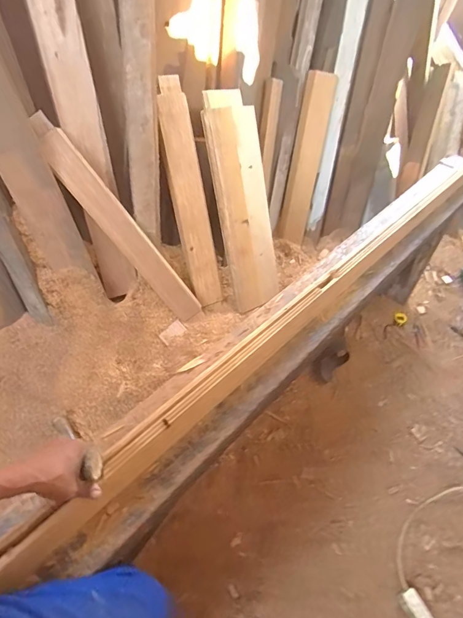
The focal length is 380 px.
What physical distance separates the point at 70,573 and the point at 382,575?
3.279 feet

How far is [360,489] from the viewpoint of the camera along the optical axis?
1337 millimetres

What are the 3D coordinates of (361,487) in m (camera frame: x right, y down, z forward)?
(0.454, 0.624, 1.343)

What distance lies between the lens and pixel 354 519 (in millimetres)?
1269

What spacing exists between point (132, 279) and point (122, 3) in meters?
0.74

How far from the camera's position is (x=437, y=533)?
4.068ft

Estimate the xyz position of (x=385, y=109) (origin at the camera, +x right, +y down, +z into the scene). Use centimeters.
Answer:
(67.8, -87.7, 168.4)

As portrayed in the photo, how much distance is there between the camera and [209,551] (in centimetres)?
120.2

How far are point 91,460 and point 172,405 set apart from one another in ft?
0.54

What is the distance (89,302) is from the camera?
120.9cm

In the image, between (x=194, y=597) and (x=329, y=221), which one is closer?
(x=194, y=597)

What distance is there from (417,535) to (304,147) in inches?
59.04

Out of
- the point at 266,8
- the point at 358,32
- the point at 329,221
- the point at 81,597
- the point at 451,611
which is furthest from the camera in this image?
the point at 329,221

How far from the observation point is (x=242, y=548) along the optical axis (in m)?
1.21

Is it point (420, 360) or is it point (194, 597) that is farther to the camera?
point (420, 360)

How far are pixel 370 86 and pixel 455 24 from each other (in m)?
0.75

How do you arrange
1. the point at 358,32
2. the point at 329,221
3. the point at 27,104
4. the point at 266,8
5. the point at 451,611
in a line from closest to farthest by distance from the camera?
the point at 27,104 < the point at 451,611 < the point at 266,8 < the point at 358,32 < the point at 329,221

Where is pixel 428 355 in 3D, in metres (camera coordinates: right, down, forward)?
(0.883, 0.210, 1.716)

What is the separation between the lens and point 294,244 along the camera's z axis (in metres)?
1.78

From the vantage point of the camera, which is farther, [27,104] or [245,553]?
[245,553]

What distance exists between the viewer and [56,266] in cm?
113.7

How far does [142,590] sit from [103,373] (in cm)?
67.6

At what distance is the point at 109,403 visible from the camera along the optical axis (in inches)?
45.39
